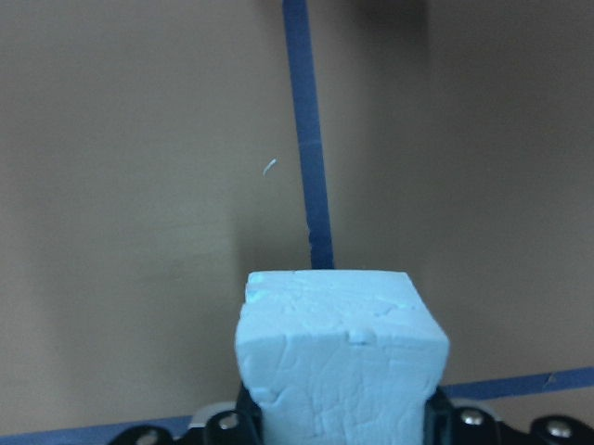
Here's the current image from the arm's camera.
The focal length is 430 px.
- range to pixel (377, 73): 177 millimetres
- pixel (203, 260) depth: 189 millimetres
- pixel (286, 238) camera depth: 188 millimetres
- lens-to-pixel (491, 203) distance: 187 millimetres
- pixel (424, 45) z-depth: 176 millimetres
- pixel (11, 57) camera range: 172 millimetres
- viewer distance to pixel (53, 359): 194 millimetres
